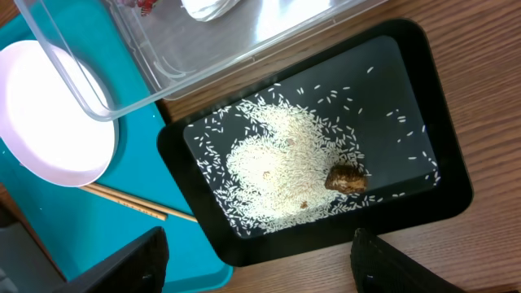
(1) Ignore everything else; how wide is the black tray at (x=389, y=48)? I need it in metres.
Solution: Maybe 0.275 metres.
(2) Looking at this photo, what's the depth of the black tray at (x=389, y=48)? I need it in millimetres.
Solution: 243 millimetres.
